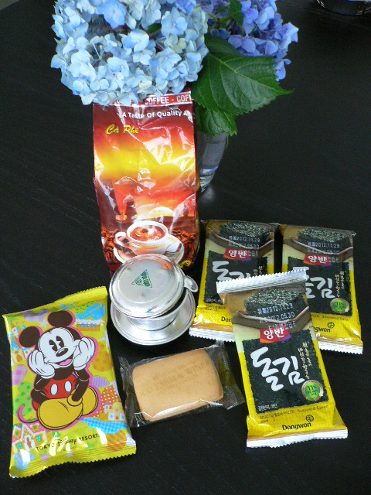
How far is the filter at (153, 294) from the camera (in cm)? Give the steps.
Edge pixels: (153, 254), (153, 345)
Actual span ≈ 9.8 cm
Span in the image = 345 - 254 = 91 px
Focal length ≈ 500 px
Depth = focal length × actual span / span in the image = 500 × 9.8 / 91 = 53.8 cm
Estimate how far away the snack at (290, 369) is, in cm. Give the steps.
Edge pixels: (262, 275), (296, 443)
Actual span ≈ 17.0 cm
Span in the image = √((296 - 262)² + (443 - 275)²) = 171 px
Depth = focal length × actual span / span in the image = 500 × 17.0 / 171 = 49.7 cm
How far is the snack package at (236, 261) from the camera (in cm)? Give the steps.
Edge pixels: (244, 221), (225, 341)
Actual span ≈ 13.9 cm
Span in the image = √((244 - 225)² + (341 - 221)²) = 121 px
Depth = focal length × actual span / span in the image = 500 × 13.9 / 121 = 57.4 cm
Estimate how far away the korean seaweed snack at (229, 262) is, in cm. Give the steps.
Edge pixels: (245, 221), (225, 342)
Actual span ≈ 14.0 cm
Span in the image = √((245 - 225)² + (342 - 221)²) = 123 px
Depth = focal length × actual span / span in the image = 500 × 14.0 / 123 = 56.9 cm
